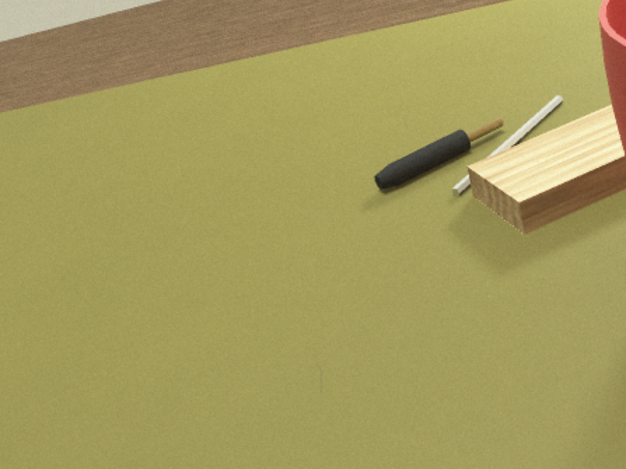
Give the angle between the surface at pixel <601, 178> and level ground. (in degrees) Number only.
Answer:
90
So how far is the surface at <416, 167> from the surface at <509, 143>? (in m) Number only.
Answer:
0.04
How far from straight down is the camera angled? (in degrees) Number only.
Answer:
62
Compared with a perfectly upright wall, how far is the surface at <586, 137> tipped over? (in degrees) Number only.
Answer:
90
